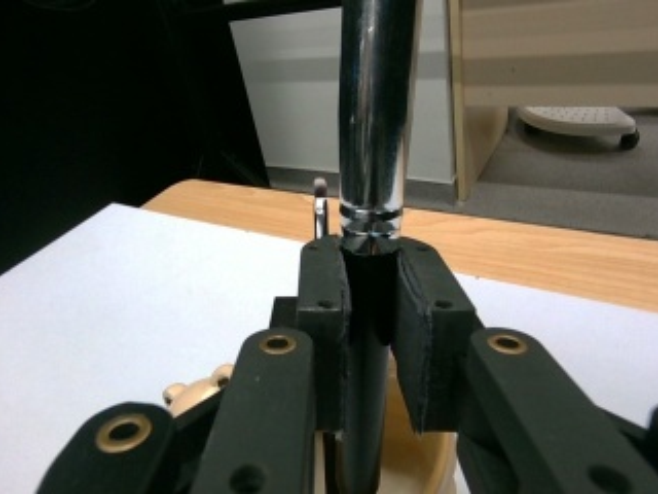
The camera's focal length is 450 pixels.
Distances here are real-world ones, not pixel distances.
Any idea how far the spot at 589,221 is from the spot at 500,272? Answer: ~1138 mm
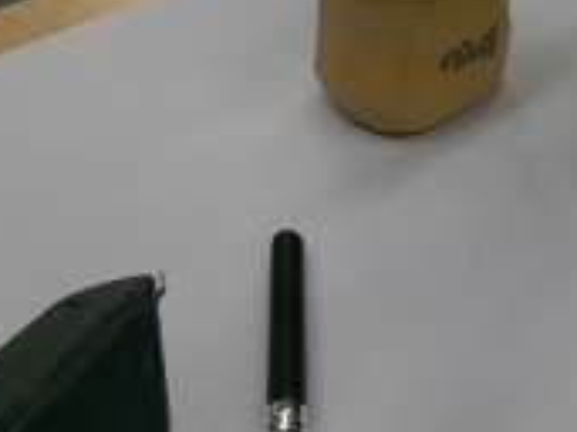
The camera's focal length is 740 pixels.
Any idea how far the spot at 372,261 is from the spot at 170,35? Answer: ~195 mm
